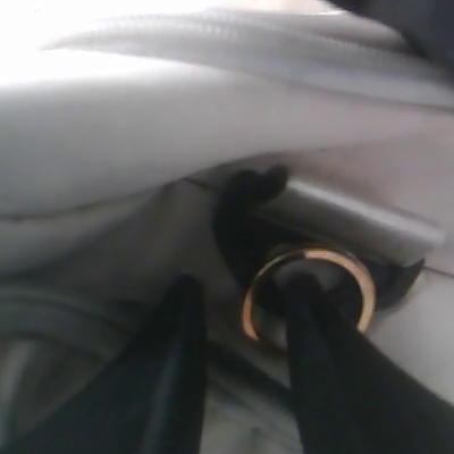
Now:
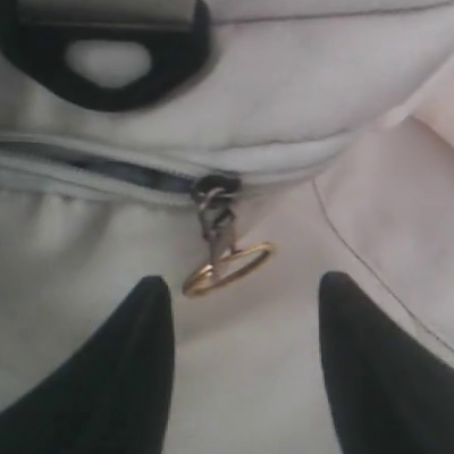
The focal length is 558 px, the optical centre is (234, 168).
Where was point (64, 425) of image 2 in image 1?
on the gripper
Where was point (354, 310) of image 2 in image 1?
on the gripper
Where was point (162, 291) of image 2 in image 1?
on the gripper
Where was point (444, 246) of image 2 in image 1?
out of view
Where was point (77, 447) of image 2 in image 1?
on the gripper
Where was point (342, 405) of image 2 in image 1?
on the gripper
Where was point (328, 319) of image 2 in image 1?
on the gripper
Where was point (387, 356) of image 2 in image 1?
on the gripper
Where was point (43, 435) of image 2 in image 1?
on the gripper
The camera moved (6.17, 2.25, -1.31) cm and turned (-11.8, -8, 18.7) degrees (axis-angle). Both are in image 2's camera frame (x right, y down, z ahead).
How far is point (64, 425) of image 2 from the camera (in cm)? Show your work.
In image 1: it moves with the camera, so can't triangulate
Estimated depth ~ 6.8 cm
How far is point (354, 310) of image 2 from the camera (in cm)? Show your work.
In image 1: it moves with the camera, so can't triangulate
Estimated depth ~ 9.7 cm
